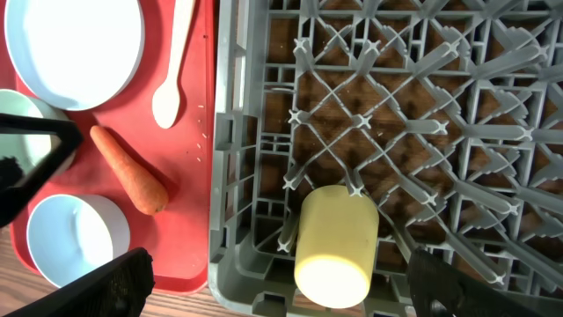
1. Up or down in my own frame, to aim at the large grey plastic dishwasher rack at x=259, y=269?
It's down.
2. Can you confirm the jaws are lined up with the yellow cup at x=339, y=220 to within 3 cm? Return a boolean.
False
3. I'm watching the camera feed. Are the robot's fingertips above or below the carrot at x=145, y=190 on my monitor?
In the picture, the robot's fingertips are below the carrot at x=145, y=190.
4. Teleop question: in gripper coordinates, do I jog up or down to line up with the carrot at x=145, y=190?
To aim directly at the carrot at x=145, y=190, the end effector must shift, in its own frame, down.
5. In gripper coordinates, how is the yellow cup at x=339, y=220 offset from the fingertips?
In the end effector's own frame, reaching the yellow cup at x=339, y=220 takes a move of 4.7 cm to the right, 6.7 cm down and 11.2 cm forward.
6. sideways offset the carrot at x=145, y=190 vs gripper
My estimate is 15.2 cm to the left.
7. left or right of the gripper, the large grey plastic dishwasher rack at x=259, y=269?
Left for the large grey plastic dishwasher rack at x=259, y=269.
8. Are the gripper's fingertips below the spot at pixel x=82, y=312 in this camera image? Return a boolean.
False.
